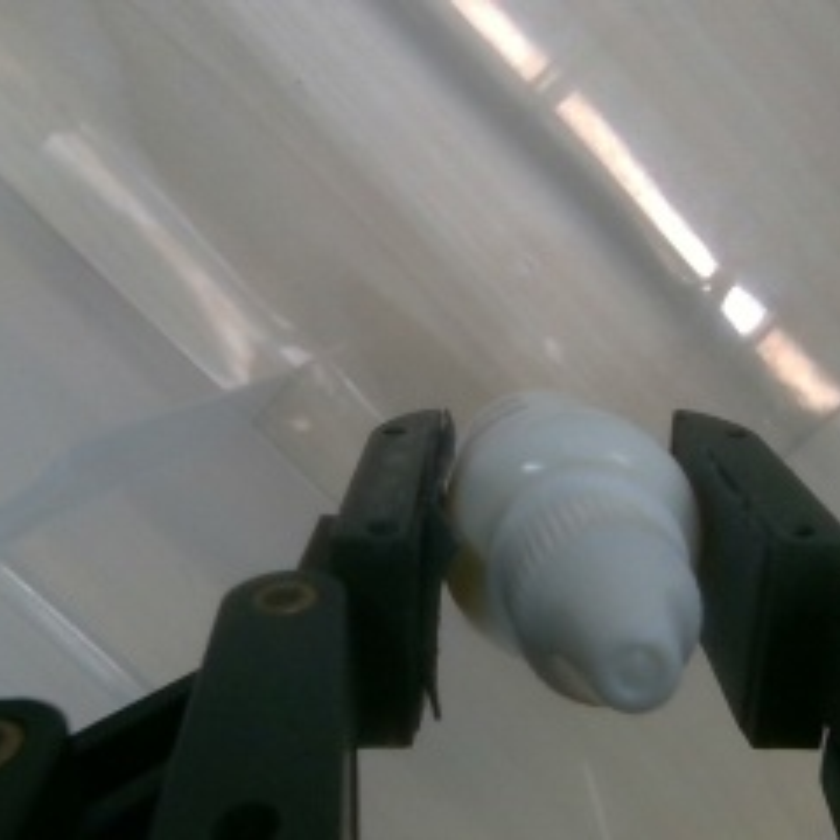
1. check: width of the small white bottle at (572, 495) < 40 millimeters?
Yes
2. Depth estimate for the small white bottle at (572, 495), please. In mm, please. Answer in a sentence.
I'd estimate 78 millimeters.
